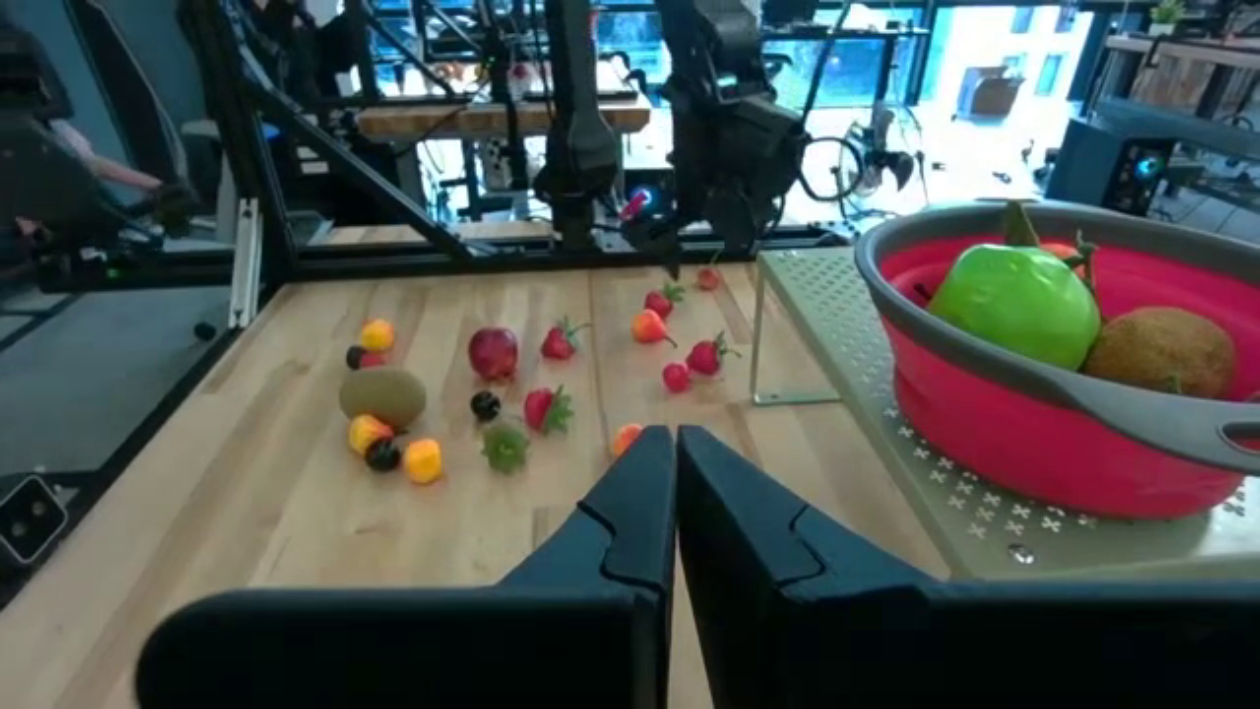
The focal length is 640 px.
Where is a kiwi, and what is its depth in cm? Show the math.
Location: (382, 390)
Edge pixels: (343, 385), (423, 406)
Size in pixels = sqrt((423 - 343)^2 + (406 - 385)^2) = 83 px
True size: about 6.7 cm
Distance = focal length * true size / size in pixels = 640 * 6.7 / 83 = 51.7 cm
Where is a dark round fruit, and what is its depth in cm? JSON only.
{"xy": [483, 404], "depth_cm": 53.3}
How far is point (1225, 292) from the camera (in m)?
0.301
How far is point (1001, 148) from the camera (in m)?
3.620
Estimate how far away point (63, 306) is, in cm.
74.0
